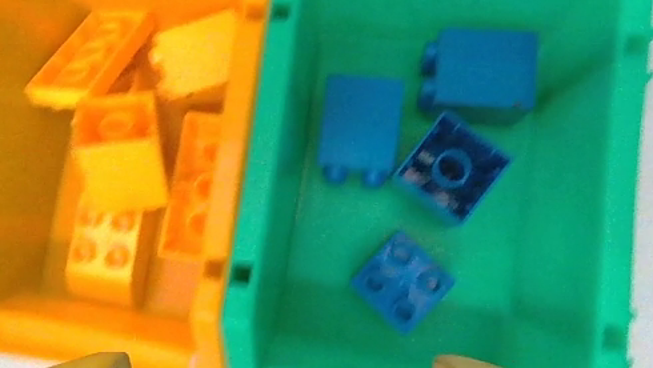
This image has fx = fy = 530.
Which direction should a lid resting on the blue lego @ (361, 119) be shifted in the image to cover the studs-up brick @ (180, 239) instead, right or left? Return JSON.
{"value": "left"}
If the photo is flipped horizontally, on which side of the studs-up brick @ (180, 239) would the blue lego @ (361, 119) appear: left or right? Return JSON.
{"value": "left"}
